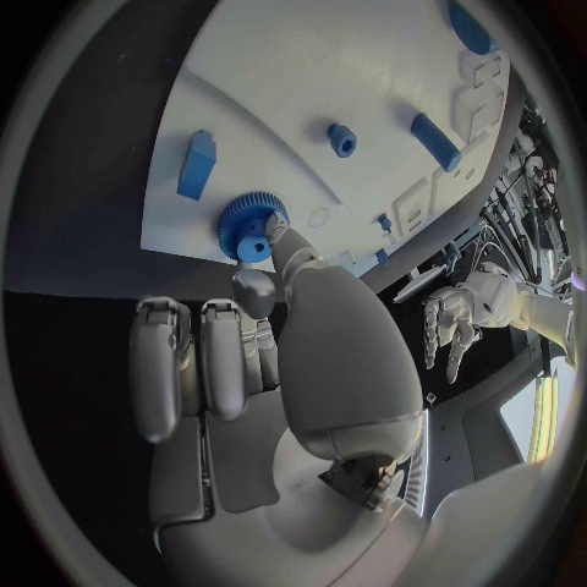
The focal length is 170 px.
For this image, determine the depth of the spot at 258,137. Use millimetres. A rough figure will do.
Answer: Approx. 77 mm.
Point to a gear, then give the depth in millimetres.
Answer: 245,221, 118 mm
